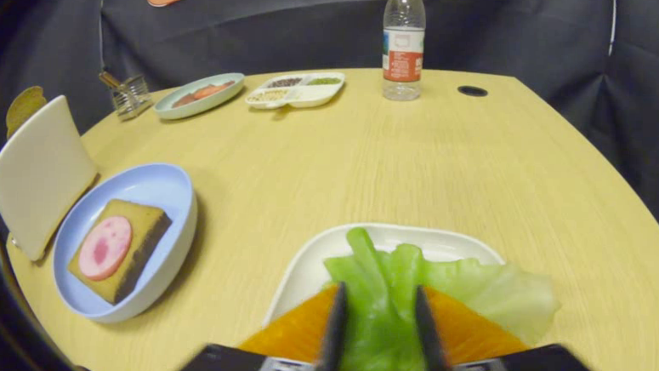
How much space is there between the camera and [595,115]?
1.645 ft

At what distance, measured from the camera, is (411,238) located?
0.602 feet

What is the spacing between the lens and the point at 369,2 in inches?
21.94

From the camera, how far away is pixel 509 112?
32.6 cm

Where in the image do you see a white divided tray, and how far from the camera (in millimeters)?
[295,90], 461 millimeters

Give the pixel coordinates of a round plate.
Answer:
(198, 95)

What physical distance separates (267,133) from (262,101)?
0.111 meters

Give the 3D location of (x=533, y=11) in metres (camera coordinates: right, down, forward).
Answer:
(0.509, -0.550, 0.426)

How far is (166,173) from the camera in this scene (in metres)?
0.269

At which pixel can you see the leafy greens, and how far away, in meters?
(385, 308), 0.133 meters

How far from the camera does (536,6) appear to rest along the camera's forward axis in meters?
0.410

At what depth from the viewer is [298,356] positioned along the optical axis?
81 mm

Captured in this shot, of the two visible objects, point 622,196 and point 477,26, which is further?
point 477,26

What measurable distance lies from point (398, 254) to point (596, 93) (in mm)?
874

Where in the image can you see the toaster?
(40, 175)

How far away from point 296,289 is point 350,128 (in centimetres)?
24.8

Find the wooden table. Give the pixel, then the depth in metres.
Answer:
[393,163], 0.275 metres

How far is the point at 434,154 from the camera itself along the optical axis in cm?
27.7

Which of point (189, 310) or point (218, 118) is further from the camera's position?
point (218, 118)

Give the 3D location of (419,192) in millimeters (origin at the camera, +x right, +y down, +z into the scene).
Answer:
(80, 8, 235)

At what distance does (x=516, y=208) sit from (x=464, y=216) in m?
0.051

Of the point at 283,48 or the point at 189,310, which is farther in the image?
the point at 283,48
